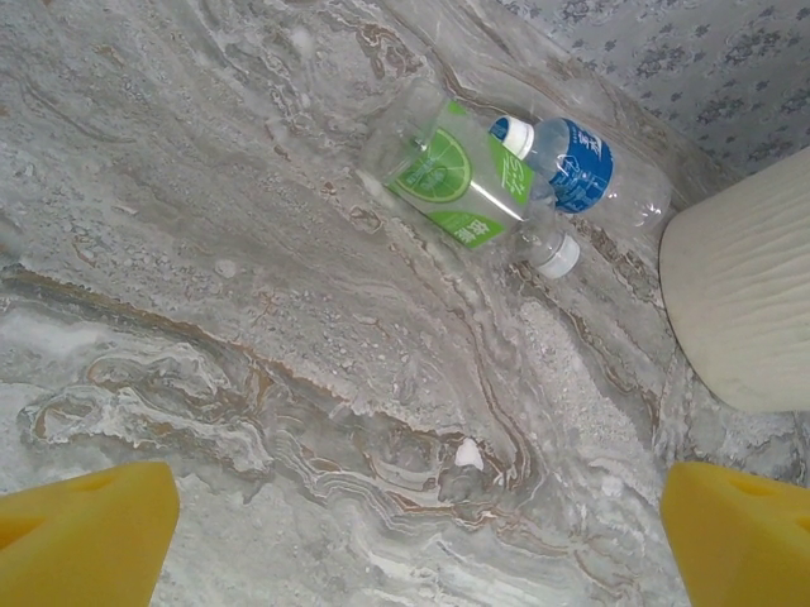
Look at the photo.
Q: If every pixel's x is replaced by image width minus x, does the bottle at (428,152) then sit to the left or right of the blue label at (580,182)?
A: Right.
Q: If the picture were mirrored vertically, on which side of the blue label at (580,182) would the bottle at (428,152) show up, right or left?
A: Left.
